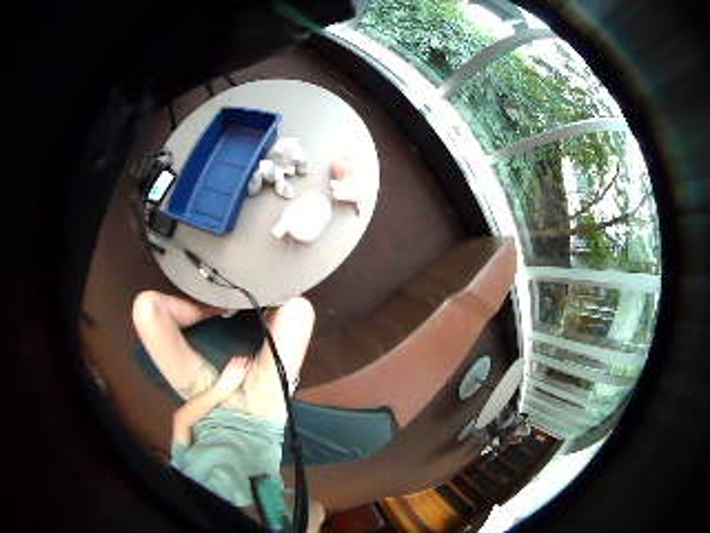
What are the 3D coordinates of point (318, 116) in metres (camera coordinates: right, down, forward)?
(-0.158, -0.532, 0.503)

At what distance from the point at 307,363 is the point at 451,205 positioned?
152.7 cm

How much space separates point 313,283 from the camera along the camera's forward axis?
50.0 cm

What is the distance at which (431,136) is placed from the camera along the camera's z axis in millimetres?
989

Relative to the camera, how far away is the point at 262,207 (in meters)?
0.456

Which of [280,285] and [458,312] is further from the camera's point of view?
[458,312]

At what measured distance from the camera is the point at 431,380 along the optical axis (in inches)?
27.69

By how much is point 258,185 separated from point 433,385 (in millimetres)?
1170

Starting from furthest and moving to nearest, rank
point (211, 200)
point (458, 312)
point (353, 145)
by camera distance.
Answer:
point (458, 312), point (353, 145), point (211, 200)

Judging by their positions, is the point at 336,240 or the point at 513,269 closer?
the point at 336,240

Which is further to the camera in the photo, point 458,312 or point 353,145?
point 458,312

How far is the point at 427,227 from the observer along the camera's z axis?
1181 millimetres

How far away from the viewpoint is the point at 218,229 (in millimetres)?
331

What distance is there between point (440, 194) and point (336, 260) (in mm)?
1148

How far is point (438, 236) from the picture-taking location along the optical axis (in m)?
1.206

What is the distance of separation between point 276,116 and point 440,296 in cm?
99.1

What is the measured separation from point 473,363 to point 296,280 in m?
2.248

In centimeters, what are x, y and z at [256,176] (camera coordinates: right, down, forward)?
(-30.1, -23.3, 40.7)

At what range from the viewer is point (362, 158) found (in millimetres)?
550

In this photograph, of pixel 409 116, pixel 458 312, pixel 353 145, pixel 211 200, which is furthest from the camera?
pixel 409 116

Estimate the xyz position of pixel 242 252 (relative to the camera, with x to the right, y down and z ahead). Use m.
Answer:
(-0.350, -0.015, 0.437)

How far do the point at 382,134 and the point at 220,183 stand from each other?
120.5 centimetres

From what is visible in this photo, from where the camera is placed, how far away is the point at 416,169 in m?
1.188
